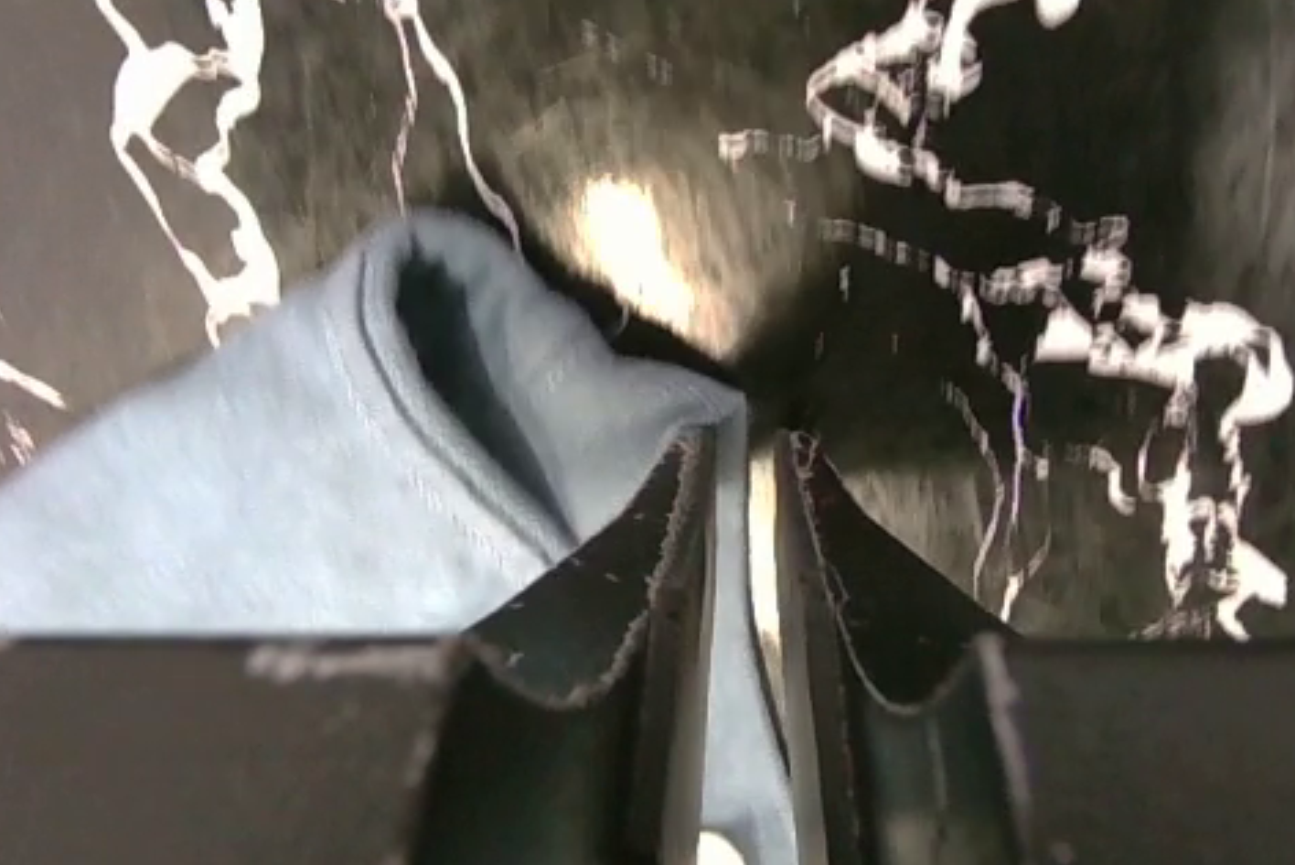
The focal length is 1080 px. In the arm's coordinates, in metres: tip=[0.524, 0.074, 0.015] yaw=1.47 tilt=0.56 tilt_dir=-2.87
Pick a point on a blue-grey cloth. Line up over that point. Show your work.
Blue-grey cloth: pixel (294, 484)
Going straight down, the gripper lands at: (743, 453)
Error right in the picture ~ -0.073 m
Error up in the picture ~ -0.013 m
Picture right, in the arm's axes = (cos(yaw), sin(yaw)) = (cos(1.47), sin(1.47)) = (0.101, 0.995)
Picture up, in the arm's axes = (-sin(yaw), cos(yaw)) = (-0.995, 0.101)
Move = error right * picture right + error up * picture up = -0.073 * (0.101, 0.995) + (-0.013) * (-0.995, 0.101) = (0.006, -0.074) m
New position = tip + move = (0.524, 0.074) + (0.006, -0.074) = (0.530, 0.000) m
Distance to move = sqrt(0.006**2 + (-0.074)**2) = 0.074 m
Lined up before moving (within 0.02 m)? 0.074 >= 0.02, so no
